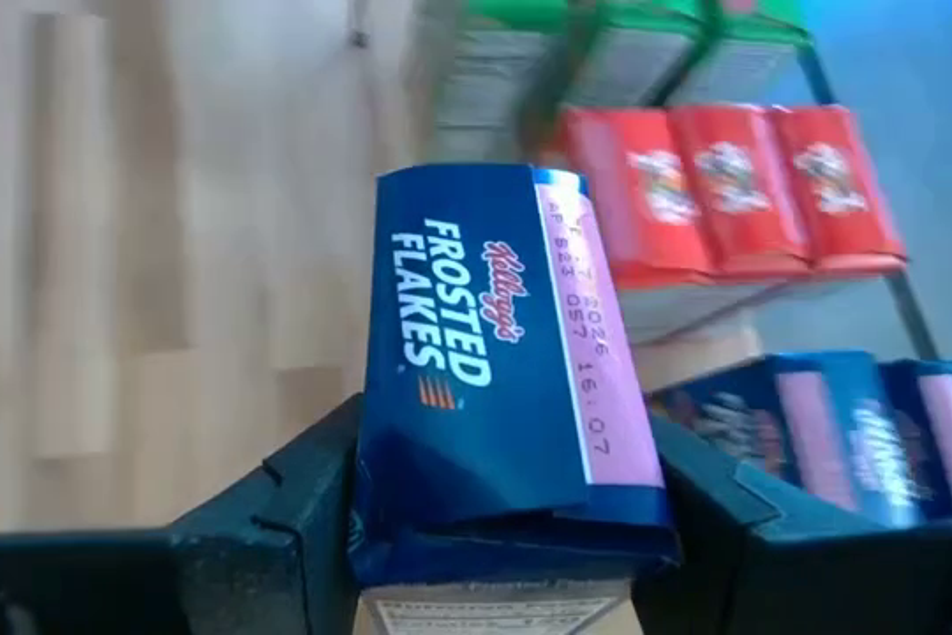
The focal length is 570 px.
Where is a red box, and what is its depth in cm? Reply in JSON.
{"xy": [855, 240], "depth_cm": 21.5}
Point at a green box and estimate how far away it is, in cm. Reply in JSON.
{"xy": [757, 32], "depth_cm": 24.4}
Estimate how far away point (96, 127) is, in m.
0.34
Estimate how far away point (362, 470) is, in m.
0.07
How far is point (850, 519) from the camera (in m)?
0.06
